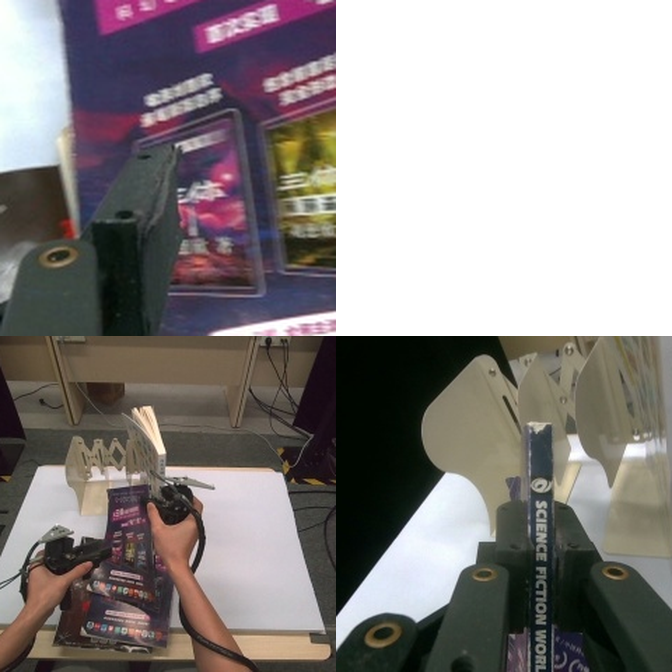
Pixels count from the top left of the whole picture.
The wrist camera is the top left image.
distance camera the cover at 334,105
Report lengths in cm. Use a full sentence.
The range from the camera to the cover at 334,105 is 15 cm.
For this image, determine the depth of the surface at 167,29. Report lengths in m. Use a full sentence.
In this image, the depth of the surface at 167,29 is roughly 0.17 m.
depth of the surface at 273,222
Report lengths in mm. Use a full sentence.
The depth of the surface at 273,222 is 158 mm.
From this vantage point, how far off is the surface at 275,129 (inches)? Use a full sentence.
Along the camera's viewing axis, the surface at 275,129 is 6 in out.
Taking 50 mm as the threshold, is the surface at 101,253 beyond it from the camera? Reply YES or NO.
YES
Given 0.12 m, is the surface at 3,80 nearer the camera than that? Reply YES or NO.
NO
